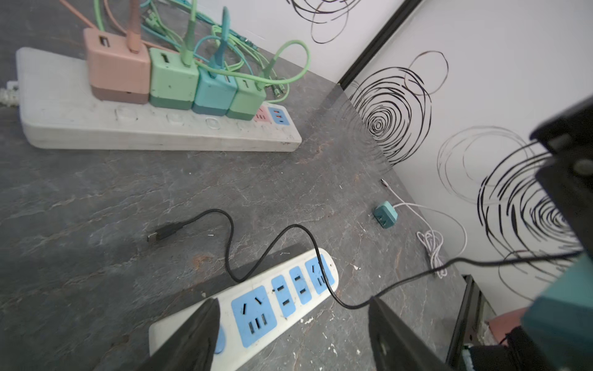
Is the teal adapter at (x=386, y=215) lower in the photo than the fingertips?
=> No
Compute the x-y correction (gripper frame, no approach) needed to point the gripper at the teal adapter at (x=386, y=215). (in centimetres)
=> Right: 19.1 centimetres and down: 14.8 centimetres
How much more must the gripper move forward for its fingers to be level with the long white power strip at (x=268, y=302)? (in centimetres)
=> 6.3 centimetres
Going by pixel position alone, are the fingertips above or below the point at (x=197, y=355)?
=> Above
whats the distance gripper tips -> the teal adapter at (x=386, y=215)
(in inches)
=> 14.9 inches
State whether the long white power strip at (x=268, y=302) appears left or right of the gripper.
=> Left
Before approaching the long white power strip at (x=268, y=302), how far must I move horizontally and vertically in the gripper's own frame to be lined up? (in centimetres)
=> Left: 2.2 centimetres and down: 8.2 centimetres
